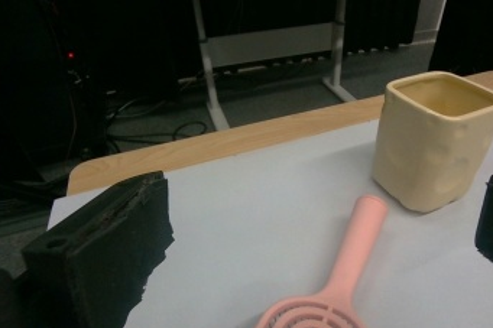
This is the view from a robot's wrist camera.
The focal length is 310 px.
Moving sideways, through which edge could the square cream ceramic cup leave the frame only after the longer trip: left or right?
left
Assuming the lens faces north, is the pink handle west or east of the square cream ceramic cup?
west
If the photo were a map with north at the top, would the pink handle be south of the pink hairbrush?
no
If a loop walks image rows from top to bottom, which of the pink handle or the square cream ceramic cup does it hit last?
the pink handle
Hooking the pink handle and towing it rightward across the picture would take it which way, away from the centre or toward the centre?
away from the centre
